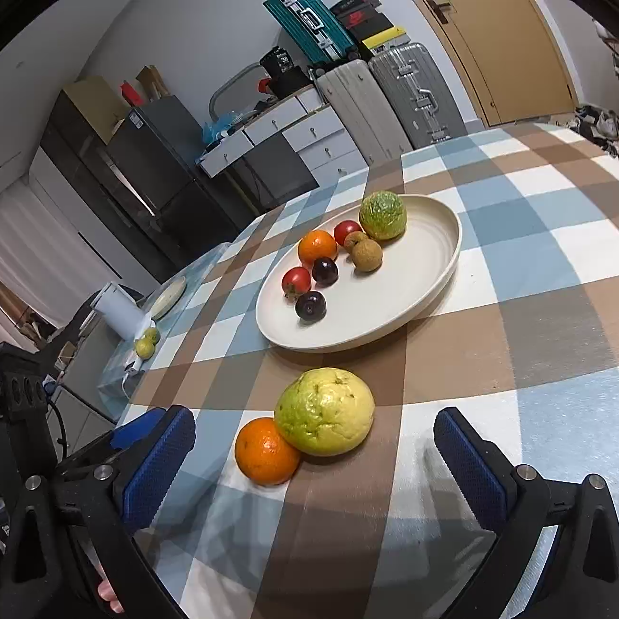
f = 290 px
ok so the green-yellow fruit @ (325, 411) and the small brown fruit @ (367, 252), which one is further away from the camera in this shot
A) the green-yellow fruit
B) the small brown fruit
B)
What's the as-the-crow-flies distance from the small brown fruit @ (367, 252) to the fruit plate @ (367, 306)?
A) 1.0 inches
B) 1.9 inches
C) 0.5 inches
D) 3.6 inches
B)
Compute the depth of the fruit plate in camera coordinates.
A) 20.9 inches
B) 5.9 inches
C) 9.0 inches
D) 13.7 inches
C)
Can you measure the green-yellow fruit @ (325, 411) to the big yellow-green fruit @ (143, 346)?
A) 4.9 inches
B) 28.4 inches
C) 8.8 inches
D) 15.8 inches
B)
